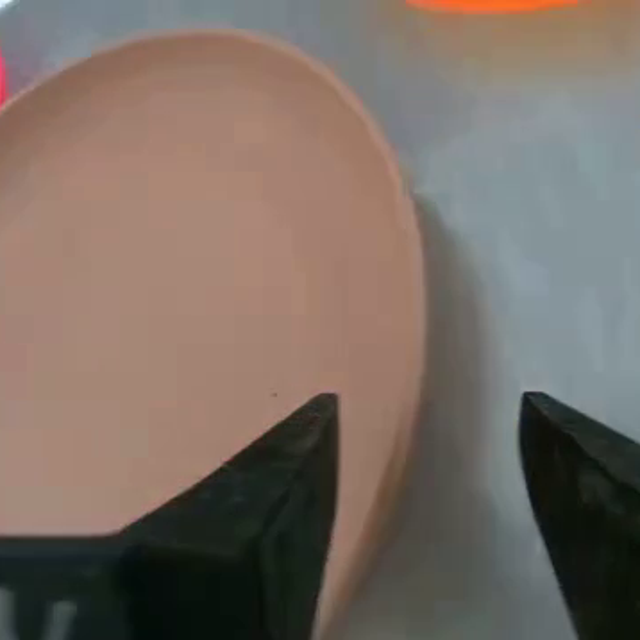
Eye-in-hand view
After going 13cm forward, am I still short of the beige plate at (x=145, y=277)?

No.

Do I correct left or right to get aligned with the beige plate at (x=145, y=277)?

Left.

